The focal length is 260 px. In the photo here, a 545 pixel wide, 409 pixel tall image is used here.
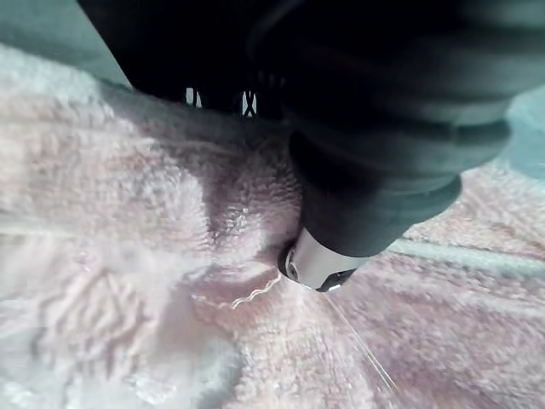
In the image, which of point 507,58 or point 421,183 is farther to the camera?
point 421,183

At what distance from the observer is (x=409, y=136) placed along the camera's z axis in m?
0.062

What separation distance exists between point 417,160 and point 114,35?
14.3 cm

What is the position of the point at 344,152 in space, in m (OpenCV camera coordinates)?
(0.018, -0.017, 0.071)

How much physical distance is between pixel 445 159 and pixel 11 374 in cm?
17.9

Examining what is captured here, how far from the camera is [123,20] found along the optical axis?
0.111m

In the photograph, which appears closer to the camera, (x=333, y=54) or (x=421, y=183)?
(x=333, y=54)

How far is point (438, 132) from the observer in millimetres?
62

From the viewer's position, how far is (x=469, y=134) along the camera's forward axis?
61 millimetres

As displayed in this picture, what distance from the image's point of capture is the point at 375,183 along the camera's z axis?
0.078 metres

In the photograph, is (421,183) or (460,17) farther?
(421,183)

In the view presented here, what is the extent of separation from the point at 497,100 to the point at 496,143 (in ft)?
0.036

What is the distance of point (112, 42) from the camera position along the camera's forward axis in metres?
0.124

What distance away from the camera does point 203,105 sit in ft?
0.410

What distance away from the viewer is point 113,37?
0.398 ft

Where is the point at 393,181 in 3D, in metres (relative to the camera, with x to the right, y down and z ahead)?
(0.034, -0.009, 0.075)

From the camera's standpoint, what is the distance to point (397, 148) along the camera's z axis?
2.57 inches

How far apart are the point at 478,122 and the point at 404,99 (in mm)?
20

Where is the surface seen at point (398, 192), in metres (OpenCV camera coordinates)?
(0.037, -0.006, 0.080)

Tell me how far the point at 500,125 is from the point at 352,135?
0.114 feet

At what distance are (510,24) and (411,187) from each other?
0.043 m
